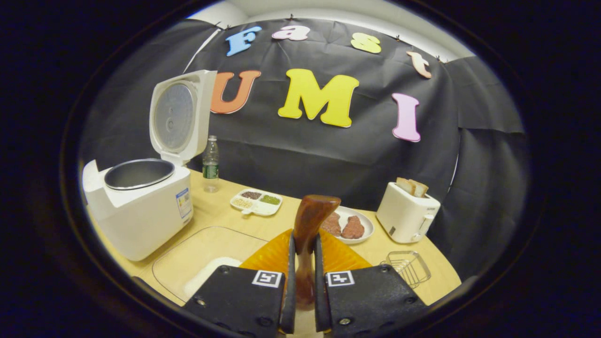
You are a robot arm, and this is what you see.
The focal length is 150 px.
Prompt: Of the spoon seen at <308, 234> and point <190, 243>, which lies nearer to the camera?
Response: The spoon seen at <308, 234>

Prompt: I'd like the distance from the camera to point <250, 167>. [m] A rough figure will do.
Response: Approx. 0.71 meters

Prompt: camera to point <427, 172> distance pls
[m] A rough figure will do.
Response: Approx. 0.63 meters

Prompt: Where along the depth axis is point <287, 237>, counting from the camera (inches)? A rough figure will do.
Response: Approx. 5 inches

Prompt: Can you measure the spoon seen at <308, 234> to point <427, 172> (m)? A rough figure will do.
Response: Approx. 0.88 meters

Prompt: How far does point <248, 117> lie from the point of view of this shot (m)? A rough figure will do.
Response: Approx. 0.66 meters

